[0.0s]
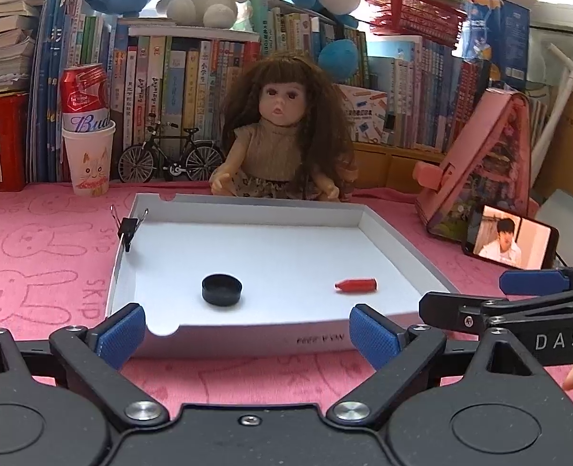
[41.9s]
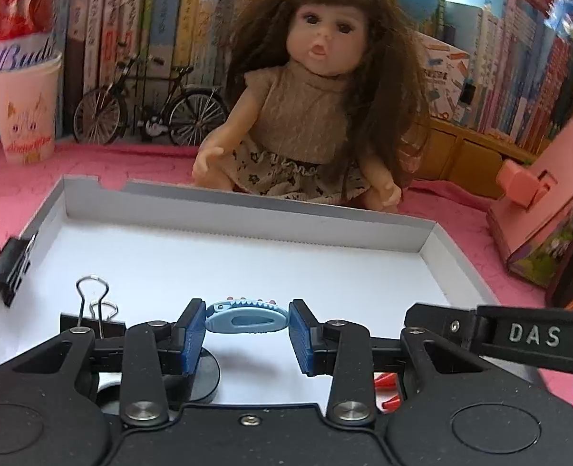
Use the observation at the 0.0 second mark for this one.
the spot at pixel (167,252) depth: 347 millimetres
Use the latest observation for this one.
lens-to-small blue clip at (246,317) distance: 136 millimetres
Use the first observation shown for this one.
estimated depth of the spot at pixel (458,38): 636 millimetres
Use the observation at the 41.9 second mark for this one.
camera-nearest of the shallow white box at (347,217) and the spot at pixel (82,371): the spot at pixel (82,371)
